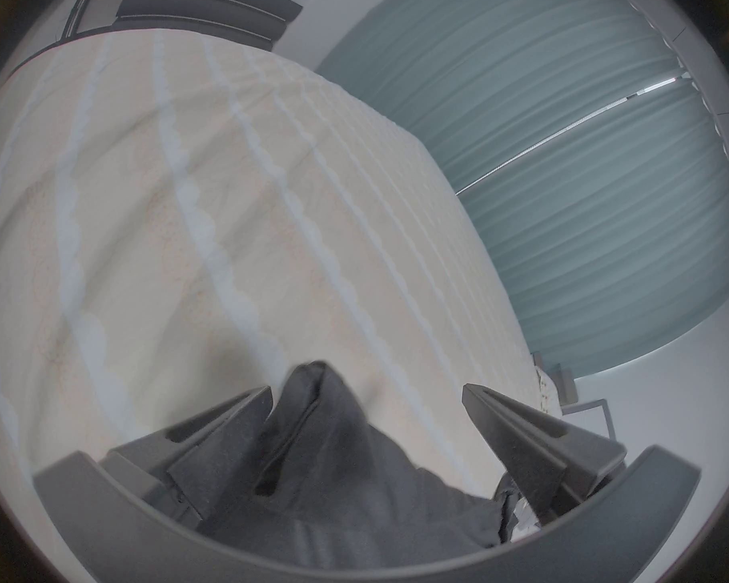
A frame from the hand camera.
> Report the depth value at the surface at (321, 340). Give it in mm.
131 millimetres
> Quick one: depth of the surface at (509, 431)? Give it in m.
0.05 metres
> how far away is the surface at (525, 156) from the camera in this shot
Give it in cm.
87 centimetres
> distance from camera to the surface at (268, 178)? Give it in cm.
14 centimetres
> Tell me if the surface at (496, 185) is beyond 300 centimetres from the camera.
Nope
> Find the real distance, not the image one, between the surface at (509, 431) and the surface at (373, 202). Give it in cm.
26 centimetres
